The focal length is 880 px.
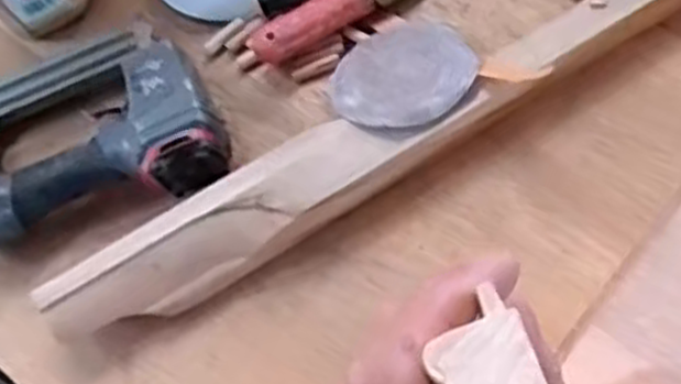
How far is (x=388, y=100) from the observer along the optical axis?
2.101ft

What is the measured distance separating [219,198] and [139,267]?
0.234ft

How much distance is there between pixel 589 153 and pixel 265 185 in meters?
0.238

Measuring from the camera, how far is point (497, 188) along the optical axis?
0.636 meters

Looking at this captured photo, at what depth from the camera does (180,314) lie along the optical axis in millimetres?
628

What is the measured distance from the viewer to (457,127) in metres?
0.629

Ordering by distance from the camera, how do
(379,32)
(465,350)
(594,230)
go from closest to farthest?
(465,350), (594,230), (379,32)

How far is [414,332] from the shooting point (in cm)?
20.6

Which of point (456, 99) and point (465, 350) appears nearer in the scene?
point (465, 350)

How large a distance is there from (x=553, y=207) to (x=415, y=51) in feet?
0.527

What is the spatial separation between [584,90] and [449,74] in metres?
0.108

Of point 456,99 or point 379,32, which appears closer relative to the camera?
point 456,99

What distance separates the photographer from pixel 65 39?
779 millimetres

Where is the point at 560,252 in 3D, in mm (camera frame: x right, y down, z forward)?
(157, 43, 615)

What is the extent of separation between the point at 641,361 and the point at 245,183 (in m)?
0.294

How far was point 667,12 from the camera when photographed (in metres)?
0.659

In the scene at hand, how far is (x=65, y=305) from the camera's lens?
61.9 centimetres

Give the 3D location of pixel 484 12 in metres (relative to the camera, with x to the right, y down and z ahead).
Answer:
(0.116, -0.144, 0.698)

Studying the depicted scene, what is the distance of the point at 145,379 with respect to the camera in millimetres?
626

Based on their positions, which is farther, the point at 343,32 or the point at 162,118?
the point at 343,32

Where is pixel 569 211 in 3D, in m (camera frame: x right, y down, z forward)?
(0.166, 0.015, 0.627)

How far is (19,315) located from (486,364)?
0.531m

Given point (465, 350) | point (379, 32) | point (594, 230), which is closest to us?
point (465, 350)
